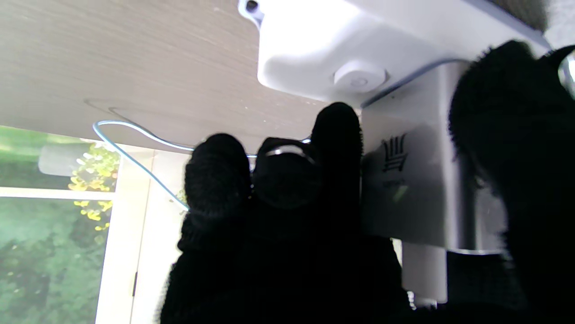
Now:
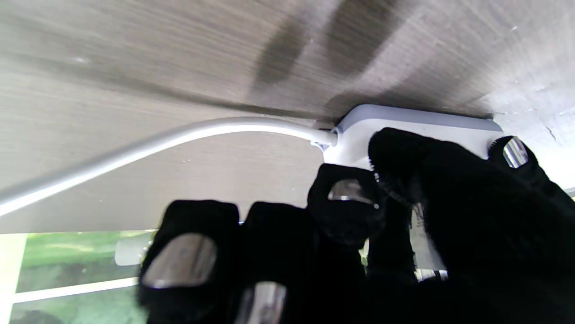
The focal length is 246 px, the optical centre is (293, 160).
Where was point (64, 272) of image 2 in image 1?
out of view
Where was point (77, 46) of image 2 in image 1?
out of view
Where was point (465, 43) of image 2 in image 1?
out of view
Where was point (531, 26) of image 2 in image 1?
out of view
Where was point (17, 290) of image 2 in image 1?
out of view
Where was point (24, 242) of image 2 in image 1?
out of view
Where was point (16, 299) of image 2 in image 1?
out of view
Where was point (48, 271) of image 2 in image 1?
out of view
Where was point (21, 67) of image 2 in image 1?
out of view
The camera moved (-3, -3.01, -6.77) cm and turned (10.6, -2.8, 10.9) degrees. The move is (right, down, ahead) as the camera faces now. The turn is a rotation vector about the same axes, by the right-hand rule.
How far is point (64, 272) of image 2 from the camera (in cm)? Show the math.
In image 1: out of view, so can't triangulate
Depth ≈ 38.9 cm
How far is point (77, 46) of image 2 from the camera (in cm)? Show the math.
In image 1: out of view, so can't triangulate
Depth ≈ 7.4 cm
